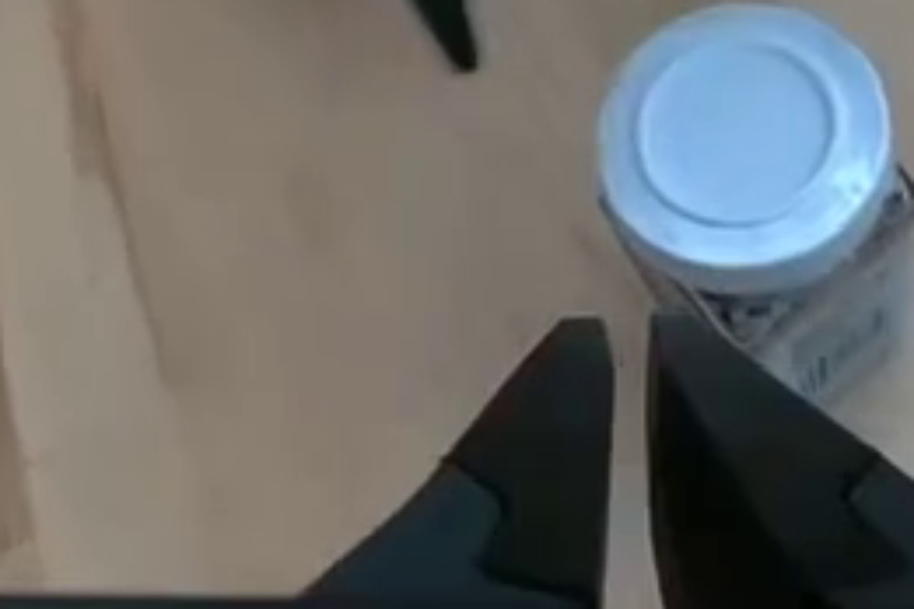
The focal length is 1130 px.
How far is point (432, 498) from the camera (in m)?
0.07
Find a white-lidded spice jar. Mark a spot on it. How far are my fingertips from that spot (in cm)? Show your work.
Where the fingertips would meet: at (622, 356), depth ≈ 10.9 cm
White-lidded spice jar: at (761, 204), depth ≈ 16.6 cm
Forward = object depth − fingertip depth = 16.6 − 10.9 = 5.7 cm
Right of the fingertips ≈ 2.6 cm
Down from the fingertips ≈ -1.2 cm
Distance = √(forward² + right² + down²) = √(5.7² + 2.6² + (-1.2)²) = 6.4 cm
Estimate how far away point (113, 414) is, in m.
0.30
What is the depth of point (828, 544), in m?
0.06
